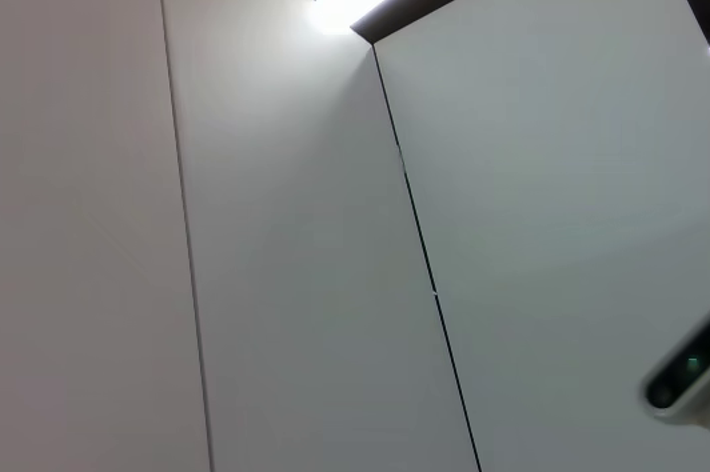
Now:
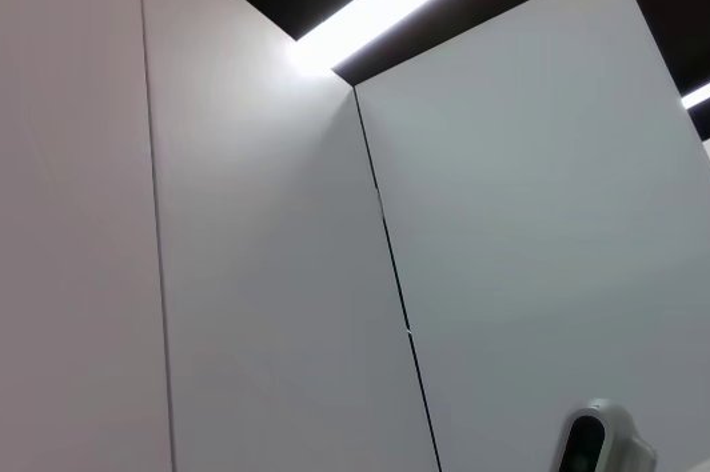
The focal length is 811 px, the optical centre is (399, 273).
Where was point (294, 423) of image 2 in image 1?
[324, 380]
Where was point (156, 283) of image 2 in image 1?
[185, 244]
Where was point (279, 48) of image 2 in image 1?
[298, 7]
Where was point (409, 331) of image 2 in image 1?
[435, 292]
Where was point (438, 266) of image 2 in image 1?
[462, 223]
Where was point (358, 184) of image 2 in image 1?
[380, 143]
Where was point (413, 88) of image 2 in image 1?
[433, 44]
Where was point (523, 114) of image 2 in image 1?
[546, 66]
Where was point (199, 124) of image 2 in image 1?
[221, 85]
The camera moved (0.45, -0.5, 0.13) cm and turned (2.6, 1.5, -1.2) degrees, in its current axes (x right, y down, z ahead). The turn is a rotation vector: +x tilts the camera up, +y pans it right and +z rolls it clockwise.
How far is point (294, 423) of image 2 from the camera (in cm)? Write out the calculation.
Same point in image 1: (324, 380)
Lens distortion: small
Without the rotation = (324, 380) rotated by (-2.6, -1.5, 1.2) degrees = (299, 416)
Disparity in y = 416 - 423 = -7 px, too small to triangulate
Depth ≈ 74.9 cm
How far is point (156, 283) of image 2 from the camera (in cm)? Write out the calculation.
Same point in image 1: (185, 244)
Lens distortion: small
Without the rotation = (185, 244) rotated by (-2.6, -1.5, 1.2) degrees = (163, 276)
Disparity in x = 163 - 156 = 7 px, too small to triangulate
Depth ≈ 65.7 cm
